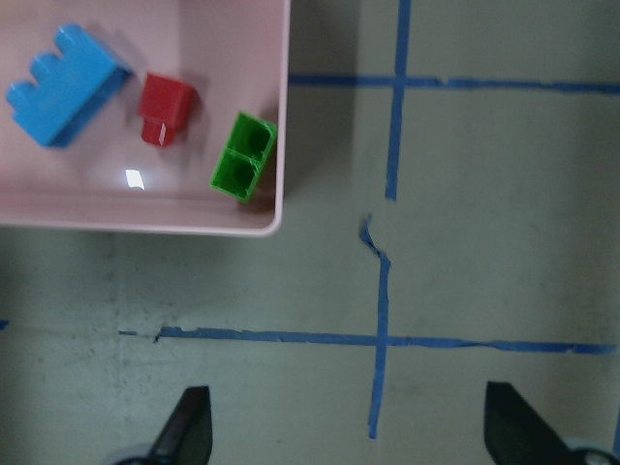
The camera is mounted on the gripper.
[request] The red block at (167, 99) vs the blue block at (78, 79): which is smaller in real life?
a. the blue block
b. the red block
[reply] b
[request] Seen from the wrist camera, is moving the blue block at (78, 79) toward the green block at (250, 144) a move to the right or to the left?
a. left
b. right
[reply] b
